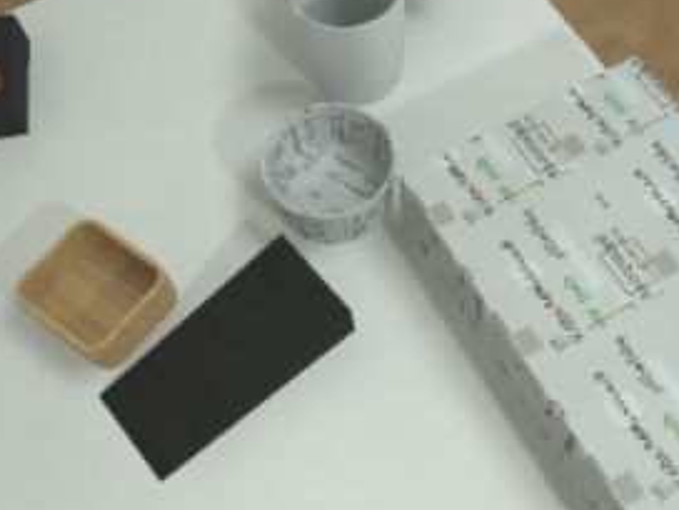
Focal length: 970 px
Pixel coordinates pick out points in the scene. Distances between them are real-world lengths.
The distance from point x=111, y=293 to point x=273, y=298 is 110 mm.
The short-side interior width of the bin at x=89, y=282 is 60 mm.
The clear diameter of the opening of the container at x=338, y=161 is 82 mm.
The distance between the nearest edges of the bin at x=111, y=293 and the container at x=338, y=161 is 79 mm.
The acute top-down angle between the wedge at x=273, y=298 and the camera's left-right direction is 38°.
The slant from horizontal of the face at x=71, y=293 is 1°.
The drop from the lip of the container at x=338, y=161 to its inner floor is 37 mm.
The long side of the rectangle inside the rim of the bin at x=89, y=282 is 67 mm.
